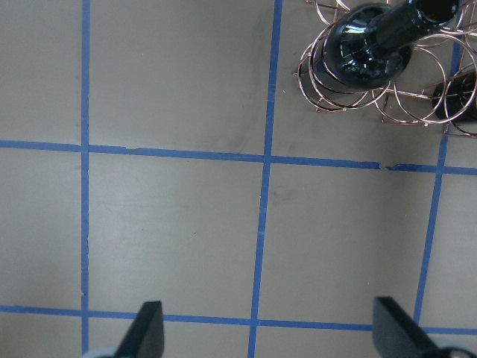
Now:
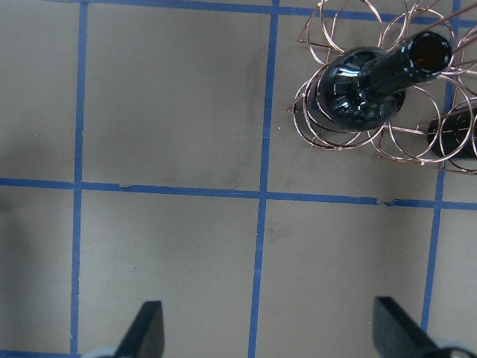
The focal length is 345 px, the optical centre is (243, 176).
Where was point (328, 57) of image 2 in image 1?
[334, 17]
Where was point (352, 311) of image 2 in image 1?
[352, 272]
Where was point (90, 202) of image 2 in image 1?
[97, 165]
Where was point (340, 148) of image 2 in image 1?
[345, 108]
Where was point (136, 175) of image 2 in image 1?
[142, 138]
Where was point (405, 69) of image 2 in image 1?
[413, 21]
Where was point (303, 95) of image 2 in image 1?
[309, 54]
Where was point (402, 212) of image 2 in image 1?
[404, 177]
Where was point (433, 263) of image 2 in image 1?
[432, 227]
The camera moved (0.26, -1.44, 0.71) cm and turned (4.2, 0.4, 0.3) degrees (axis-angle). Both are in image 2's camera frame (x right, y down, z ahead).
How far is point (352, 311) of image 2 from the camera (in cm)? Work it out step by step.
Match in image 1: (352, 272)
Lens distortion: small
With the camera's turn undone = (352, 272) rotated by (-4.2, -0.4, -0.3) degrees = (352, 299)
Shift in y = 299 − 311 = -12 px
Pixels from centre = 299 − 176 = 123 px
Depth = (focal length × move down − pixels from centre × move ahead) / shift = (345 × (-1.44) − 123 × 0.71) / (-12) = (-496.8 − 87.33) / (-12) = -584.13 / (-12) = 48.7 cm
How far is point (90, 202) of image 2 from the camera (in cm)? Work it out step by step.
Match in image 1: (97, 165)
Lens distortion: small
With the camera's turn undone = (97, 165) rotated by (-4.2, -0.4, -0.3) degrees = (94, 191)
Shift in y = 191 − 202 = -11 px
Pixels from centre = 191 − 176 = 15 px
Depth = (focal length × move down − pixels from centre × move ahead) / shift = (345 × (-1.44) − 15 × 0.71) / (-11) = (-496.8 − 10.65) / (-11) = -507.45 / (-11) = 46.1 cm
